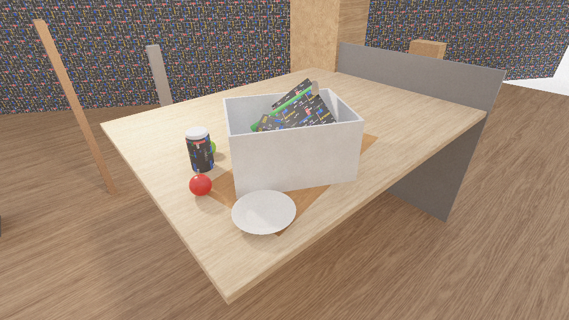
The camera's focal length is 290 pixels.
Is the jar at (199, 149) out past 230 centimetres from the camera? No
the depth at the plate at (263, 212) in centimetres? 83.5 centimetres
Measure how far the jar at (199, 149) and the plate at (263, 212) are from each other. [centimetres] 31.7 centimetres
At what distance from the camera does the surface at (181, 149) appear in centimetres? 115.7 centimetres
Find the real distance, not the image one, between the surface at (181, 149) and the surface at (333, 94). [centimetres] 63.4 centimetres
